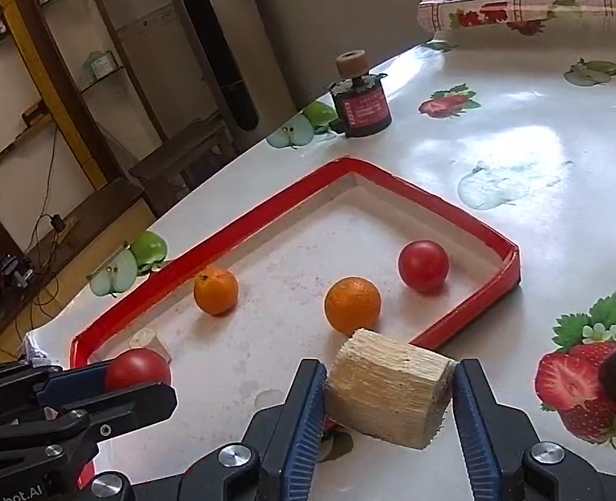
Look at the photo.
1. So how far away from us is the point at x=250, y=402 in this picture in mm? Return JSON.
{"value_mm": 257}
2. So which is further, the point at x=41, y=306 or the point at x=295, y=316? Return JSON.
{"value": "point at x=41, y=306"}
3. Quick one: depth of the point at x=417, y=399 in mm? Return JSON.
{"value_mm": 105}
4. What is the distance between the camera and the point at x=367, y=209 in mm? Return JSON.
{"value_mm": 364}
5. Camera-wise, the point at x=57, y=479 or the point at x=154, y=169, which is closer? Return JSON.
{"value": "point at x=57, y=479"}
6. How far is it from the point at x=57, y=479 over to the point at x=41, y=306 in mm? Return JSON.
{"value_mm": 1784}
